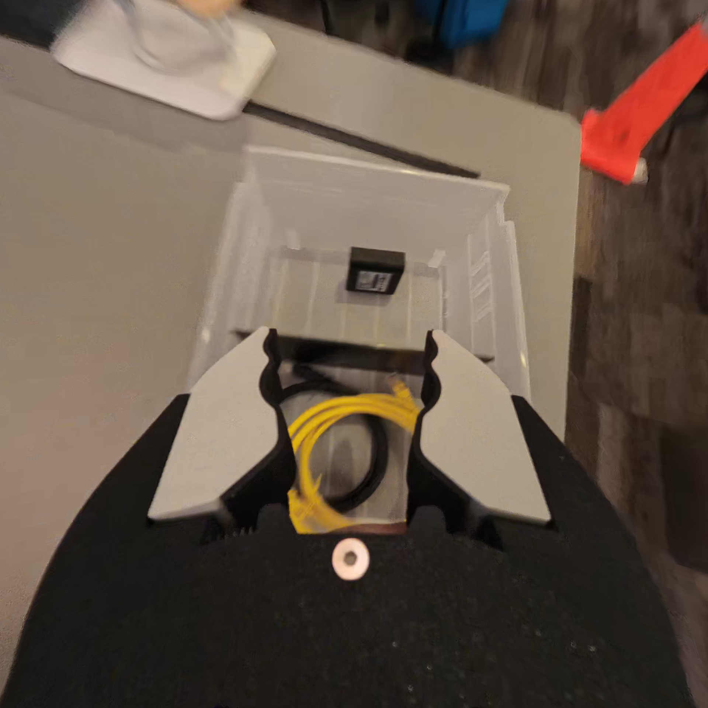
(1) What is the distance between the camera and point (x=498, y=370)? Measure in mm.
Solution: 221 mm
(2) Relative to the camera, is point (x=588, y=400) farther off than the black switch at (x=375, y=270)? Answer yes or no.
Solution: yes
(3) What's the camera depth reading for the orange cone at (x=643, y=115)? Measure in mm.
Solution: 1204 mm
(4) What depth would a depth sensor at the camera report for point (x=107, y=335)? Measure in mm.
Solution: 278 mm
